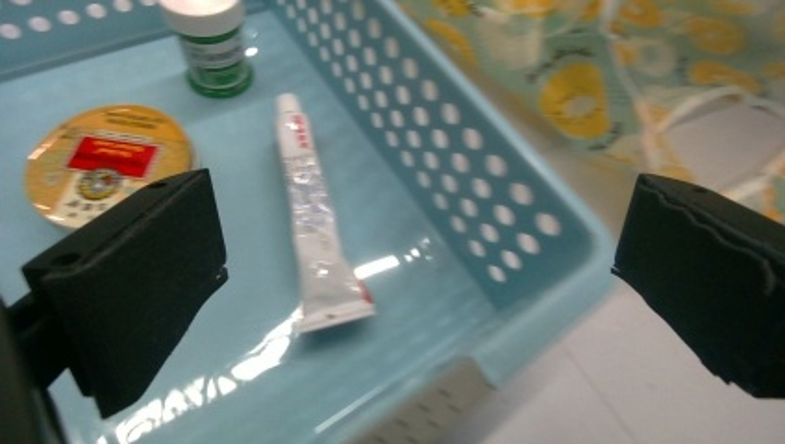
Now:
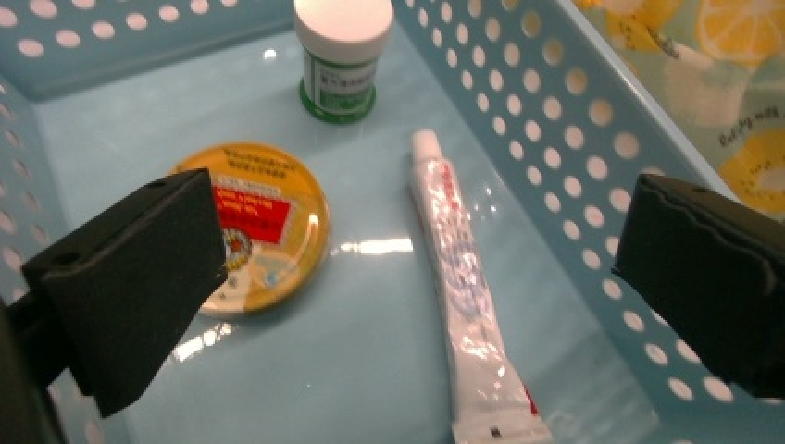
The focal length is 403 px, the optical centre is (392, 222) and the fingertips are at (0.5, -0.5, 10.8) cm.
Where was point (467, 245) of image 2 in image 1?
[313, 173]
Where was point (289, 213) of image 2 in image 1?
[156, 154]
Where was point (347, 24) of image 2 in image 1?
[200, 4]
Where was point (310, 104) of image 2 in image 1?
[195, 84]
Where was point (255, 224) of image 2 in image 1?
[126, 164]
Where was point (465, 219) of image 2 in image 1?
[314, 154]
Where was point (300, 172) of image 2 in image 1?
[170, 125]
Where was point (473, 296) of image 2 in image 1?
[315, 212]
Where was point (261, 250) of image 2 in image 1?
[131, 183]
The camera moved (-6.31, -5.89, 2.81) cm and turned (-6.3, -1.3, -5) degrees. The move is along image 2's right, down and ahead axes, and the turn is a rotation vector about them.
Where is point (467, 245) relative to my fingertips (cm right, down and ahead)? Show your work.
Match in image 1: (313, 173)
Lens distortion: small
Corrected for the turn = (313, 173) rotated by (6.3, 1.3, 5) degrees = (328, 121)
Parallax in x = 328 - 467 = -139 px
Pixels from centre = 328 - 392 = -64 px
Depth = (focal length × move right - pixels from centre × move ahead) / parallax = (403 × (-6.31) - (-64) × 2.81) / (-139) = (-2542.93 - (-179.84)) / (-139) = -2363.09 / (-139) = 17.0 cm
Right of the camera = (x - centre x) × depth / focal length = (467 - 392) × 17.0 / 403 = 3.2 cm
Down from the camera = (y - centre y) × depth / focal length = (245 - 222) × 17.0 / 403 = 1.0 cm
From the fingertips = (right, down, depth) - fingertips = (3.2, 1.0, 17.0) - (0.5, -0.5, 10.8) = (2.7, 1.5, 6.2) cm
If I closed now, would that point be between the fingertips? no
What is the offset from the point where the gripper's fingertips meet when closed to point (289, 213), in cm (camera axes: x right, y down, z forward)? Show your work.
Match in image 1: (156, 154)
Lens distortion: small
Corrected for the turn = (156, 154) rotated by (6.3, 1.3, 5) degrees = (171, 88)
Parallax in y = 88 - 213 = -125 px
Pixels from centre = 88 - 222 = -134 px
Depth = (focal length × move down - pixels from centre × move ahead) / parallax = (403 × (-5.89) - (-134) × 2.81) / (-125) = (-2373.67 - (-376.54)) / (-125) = -1997.13 / (-125) = 16.0 cm
Right of the camera = (x - centre x) × depth / focal length = (289 - 392) × 16.0 / 403 = -4.1 cm
Down from the camera = (y - centre y) × depth / focal length = (213 - 222) × 16.0 / 403 = -0.4 cm
From the fingertips = (right, down, depth) - fingertips = (-4.1, -0.4, 16.0) - (0.5, -0.5, 10.8) = (-4.6, 0.1, 5.2) cm
If I closed now, would that point be between the fingertips? no
